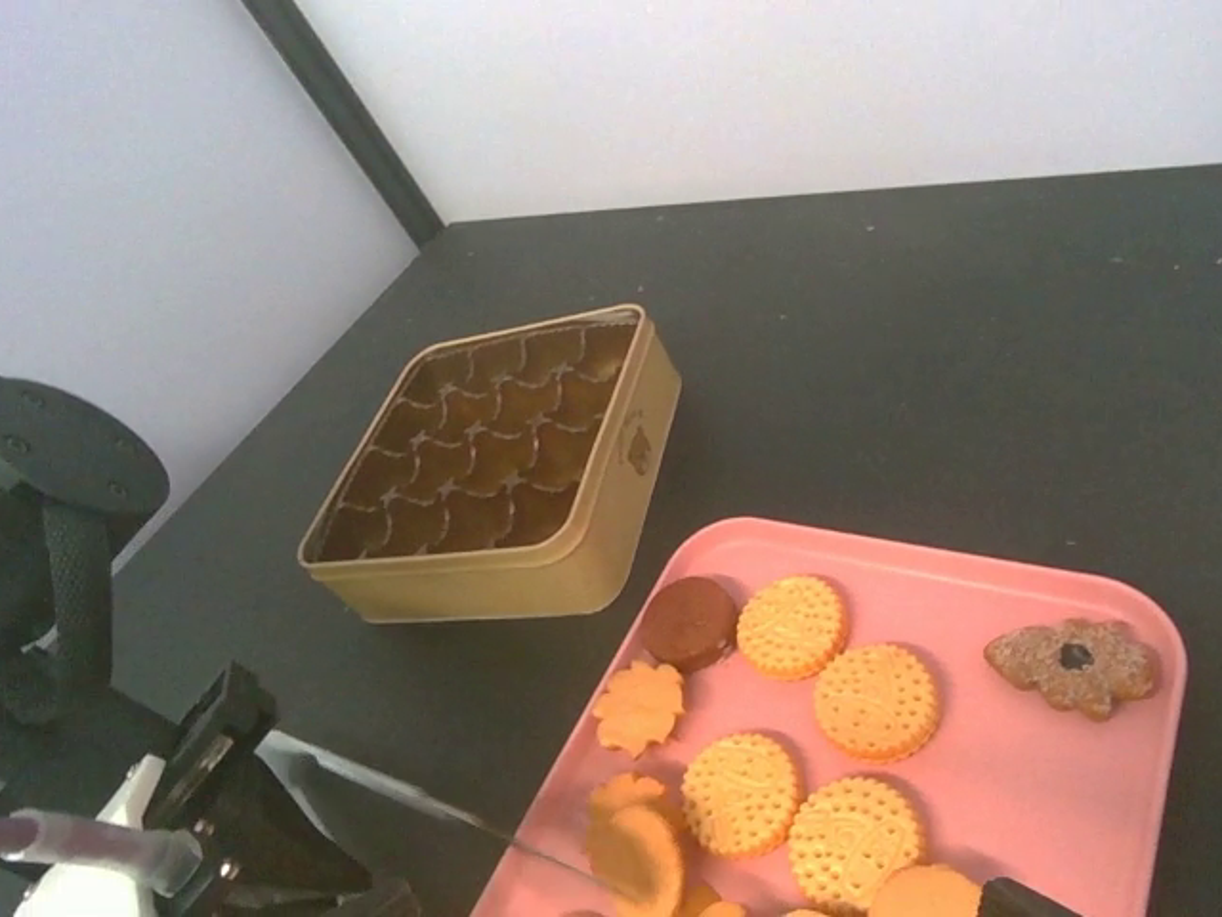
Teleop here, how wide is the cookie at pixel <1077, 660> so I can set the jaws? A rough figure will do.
about 3 cm
